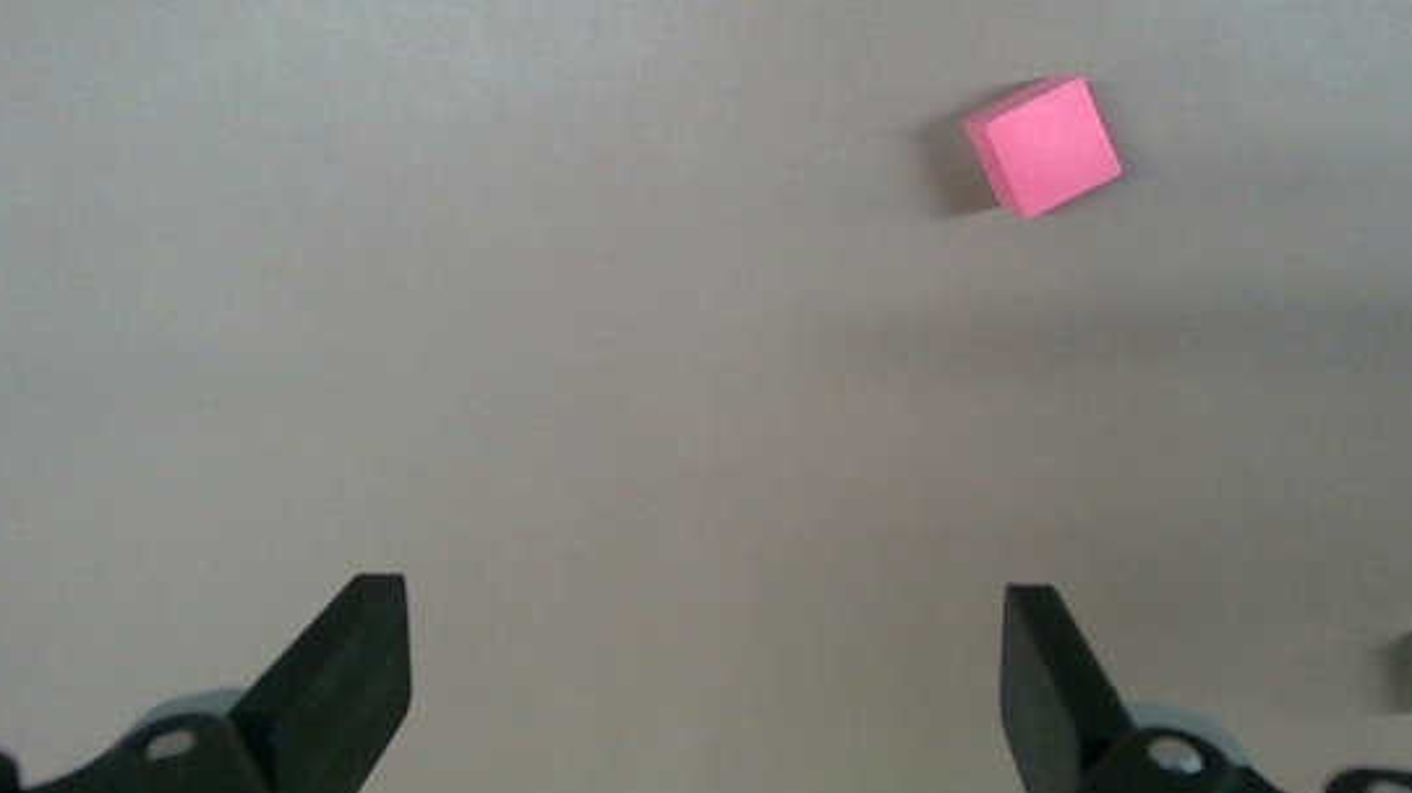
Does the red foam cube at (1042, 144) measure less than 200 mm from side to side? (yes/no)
yes
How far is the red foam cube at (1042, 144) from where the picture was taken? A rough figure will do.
~553 mm
